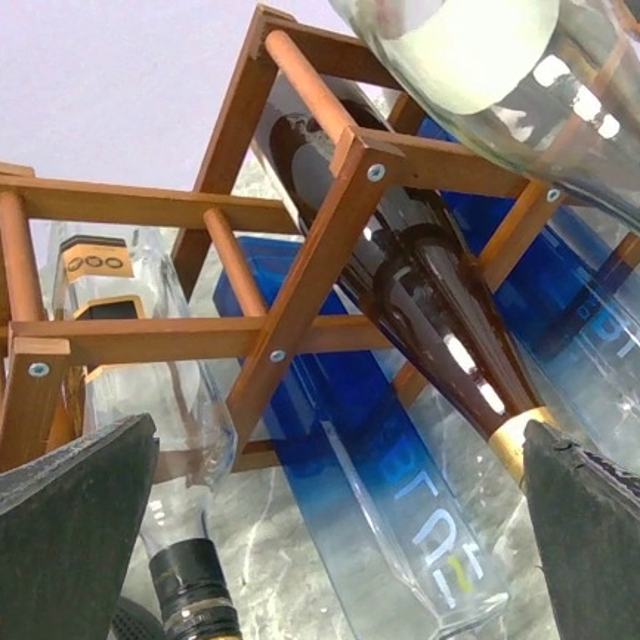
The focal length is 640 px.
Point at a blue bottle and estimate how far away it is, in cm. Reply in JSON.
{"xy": [410, 568], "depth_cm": 29.7}
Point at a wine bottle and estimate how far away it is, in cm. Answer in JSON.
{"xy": [410, 280], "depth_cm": 30.4}
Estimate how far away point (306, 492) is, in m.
0.352
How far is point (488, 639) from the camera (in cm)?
36.2
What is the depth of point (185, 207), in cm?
36.2
